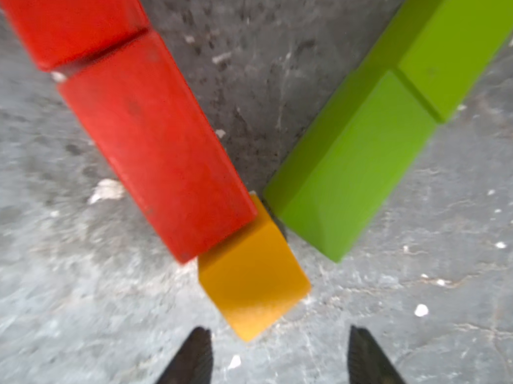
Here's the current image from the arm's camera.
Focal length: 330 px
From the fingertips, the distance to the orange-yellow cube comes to 23 mm.
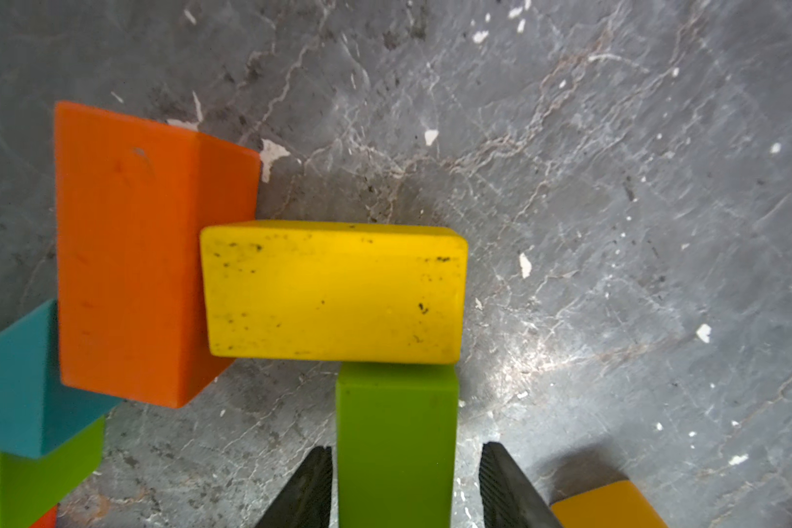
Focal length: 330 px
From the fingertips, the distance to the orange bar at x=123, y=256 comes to 85 mm.
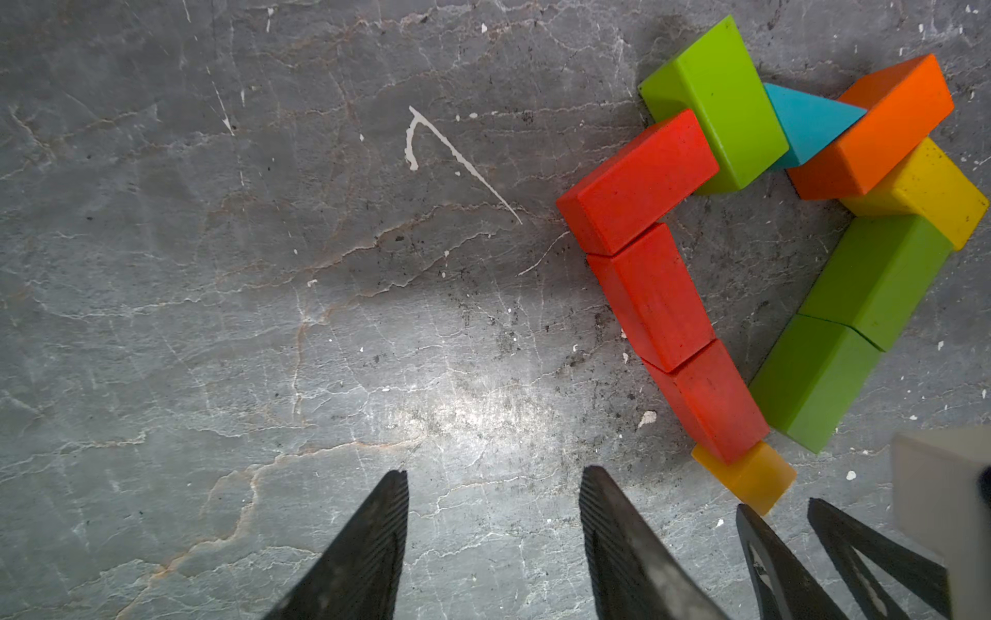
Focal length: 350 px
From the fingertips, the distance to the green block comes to 165 mm.
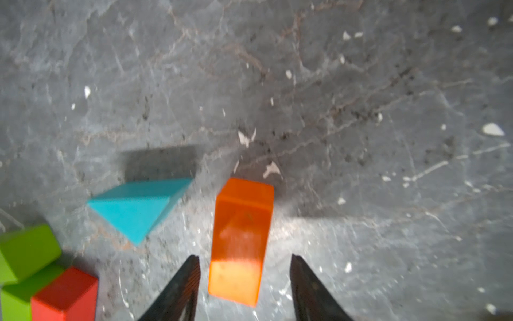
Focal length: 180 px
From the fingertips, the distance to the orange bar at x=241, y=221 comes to 24 mm.
